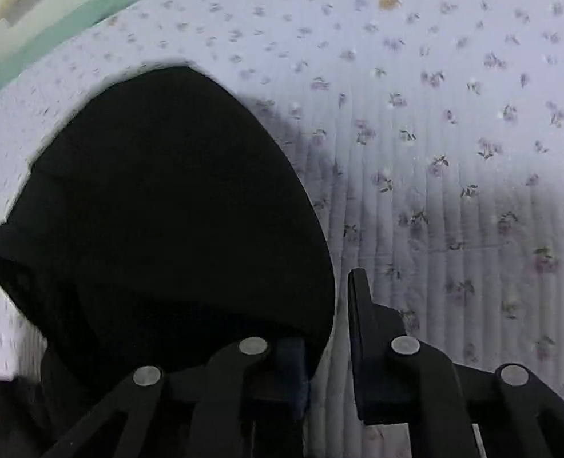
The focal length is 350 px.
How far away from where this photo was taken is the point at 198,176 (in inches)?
5.75

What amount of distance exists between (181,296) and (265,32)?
0.27 meters

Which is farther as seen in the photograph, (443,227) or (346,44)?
(346,44)

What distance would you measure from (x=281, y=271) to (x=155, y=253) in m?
0.05

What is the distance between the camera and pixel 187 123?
160mm

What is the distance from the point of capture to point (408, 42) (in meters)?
0.23

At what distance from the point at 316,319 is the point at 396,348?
0.06 meters

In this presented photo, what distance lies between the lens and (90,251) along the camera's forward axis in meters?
0.14

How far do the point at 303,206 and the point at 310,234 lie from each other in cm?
1.4

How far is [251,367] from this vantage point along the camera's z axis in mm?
76

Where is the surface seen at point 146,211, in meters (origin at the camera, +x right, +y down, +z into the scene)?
(-0.058, -0.006, 0.141)

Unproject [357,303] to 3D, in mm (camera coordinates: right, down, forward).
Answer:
(22, 22, 100)

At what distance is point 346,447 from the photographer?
0.16m

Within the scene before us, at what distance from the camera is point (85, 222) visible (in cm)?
14.3

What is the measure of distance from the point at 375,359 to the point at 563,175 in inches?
6.68

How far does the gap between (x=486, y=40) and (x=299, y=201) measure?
0.638ft

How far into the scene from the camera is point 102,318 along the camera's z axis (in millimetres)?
132

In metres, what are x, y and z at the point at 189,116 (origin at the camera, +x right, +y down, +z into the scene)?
(-0.047, -0.053, 0.162)

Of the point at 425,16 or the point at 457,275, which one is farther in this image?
the point at 425,16

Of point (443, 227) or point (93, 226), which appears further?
point (443, 227)

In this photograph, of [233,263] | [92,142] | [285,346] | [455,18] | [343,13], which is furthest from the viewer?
[343,13]

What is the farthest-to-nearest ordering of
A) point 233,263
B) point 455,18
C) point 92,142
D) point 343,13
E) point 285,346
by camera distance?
point 343,13, point 455,18, point 92,142, point 233,263, point 285,346

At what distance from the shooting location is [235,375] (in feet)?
0.24
